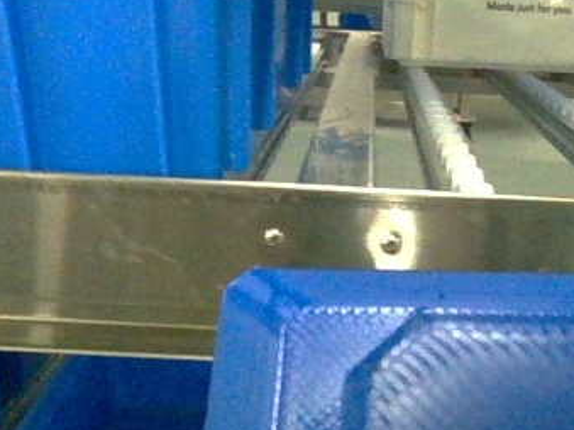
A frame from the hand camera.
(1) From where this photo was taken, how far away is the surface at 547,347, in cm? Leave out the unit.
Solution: 6.4
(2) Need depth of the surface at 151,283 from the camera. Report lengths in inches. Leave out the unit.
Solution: 13.2
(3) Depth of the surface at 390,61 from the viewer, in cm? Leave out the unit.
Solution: 98.1
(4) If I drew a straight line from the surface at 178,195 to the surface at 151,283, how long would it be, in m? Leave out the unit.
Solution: 0.047
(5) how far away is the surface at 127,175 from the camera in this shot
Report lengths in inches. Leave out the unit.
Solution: 12.7
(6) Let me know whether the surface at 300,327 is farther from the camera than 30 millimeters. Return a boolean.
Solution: True
